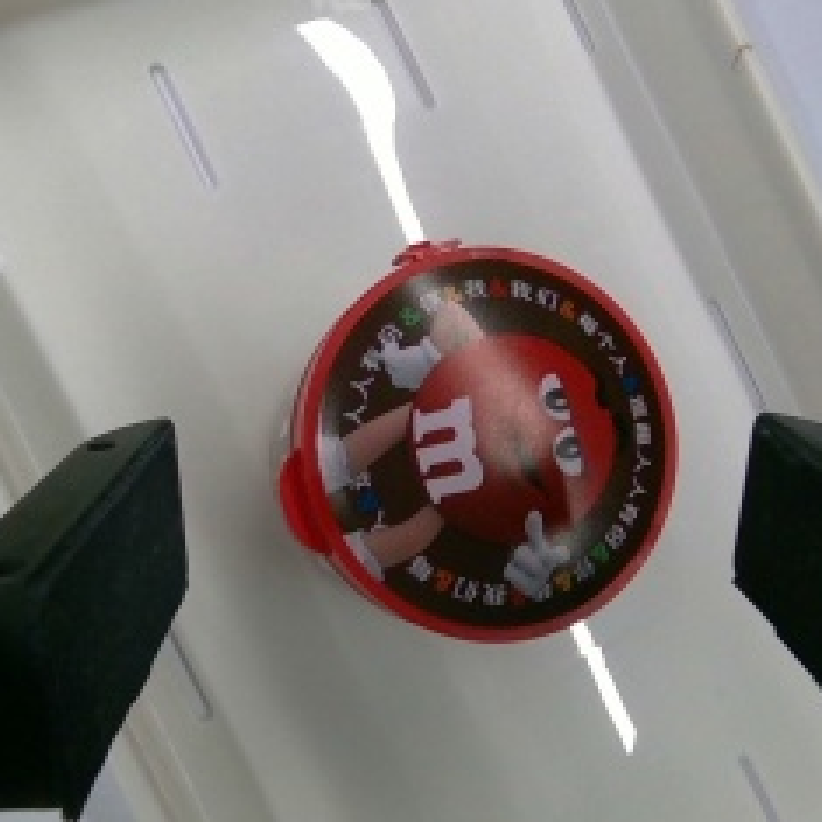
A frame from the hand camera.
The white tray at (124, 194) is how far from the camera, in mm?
The white tray at (124, 194) sits about 187 millimetres away.

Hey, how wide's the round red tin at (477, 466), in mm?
Looks like 64 millimetres.

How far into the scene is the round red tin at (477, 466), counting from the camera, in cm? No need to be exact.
12 centimetres or so.

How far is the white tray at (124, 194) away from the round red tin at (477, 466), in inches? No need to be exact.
That's roughly 5 inches.

